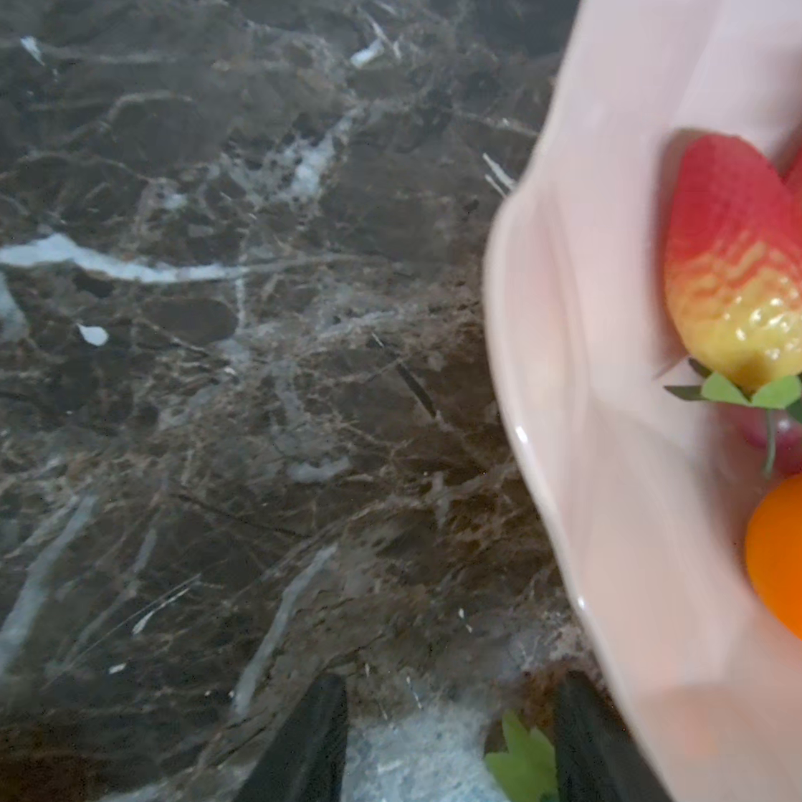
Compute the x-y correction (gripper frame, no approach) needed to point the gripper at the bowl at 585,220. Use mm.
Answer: The alignment correction needed for the bowl at 585,220 in the tool frame is 29 millimetres right and 79 millimetres up.
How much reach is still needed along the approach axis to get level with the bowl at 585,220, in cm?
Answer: The approach depth from the fingertips to the bowl at 585,220 is about 4.3 centimetres.
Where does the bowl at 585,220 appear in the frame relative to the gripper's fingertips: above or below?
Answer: The bowl at 585,220 appears above the gripper's fingertips in the frame.
